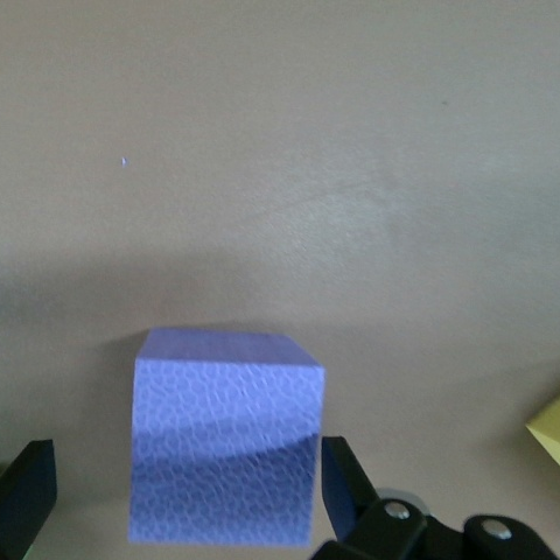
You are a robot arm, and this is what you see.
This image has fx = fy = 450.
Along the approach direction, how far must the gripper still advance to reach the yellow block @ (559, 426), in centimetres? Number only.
3.2
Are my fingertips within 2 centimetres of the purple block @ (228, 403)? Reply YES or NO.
NO
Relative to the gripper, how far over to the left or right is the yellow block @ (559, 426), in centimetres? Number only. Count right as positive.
+16.2
